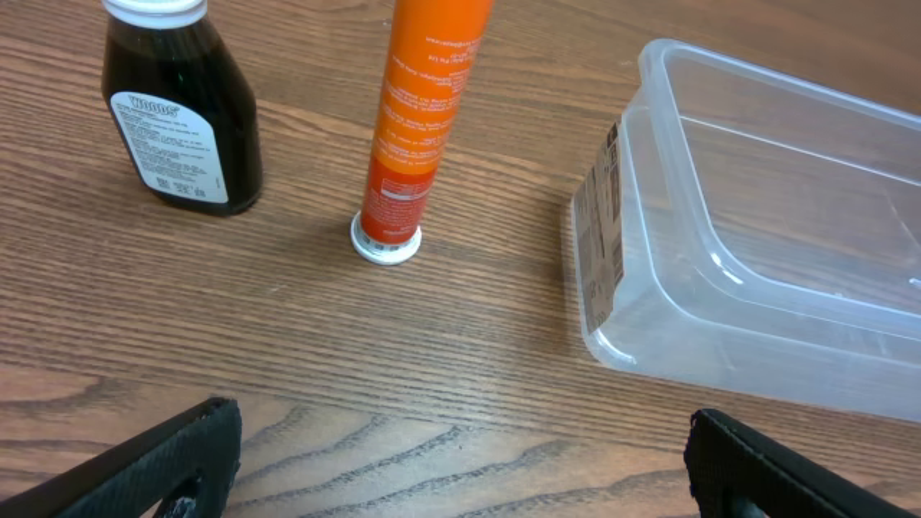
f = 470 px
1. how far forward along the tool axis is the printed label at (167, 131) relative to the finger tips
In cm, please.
10.3
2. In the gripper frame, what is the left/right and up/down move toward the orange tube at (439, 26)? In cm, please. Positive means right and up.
(-0.6, +7.4)
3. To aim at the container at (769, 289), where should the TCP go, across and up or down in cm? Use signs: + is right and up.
(+9.6, +0.1)
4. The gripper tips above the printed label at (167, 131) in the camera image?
no
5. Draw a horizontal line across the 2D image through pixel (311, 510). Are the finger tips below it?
no
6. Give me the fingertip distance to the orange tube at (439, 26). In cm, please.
10.4
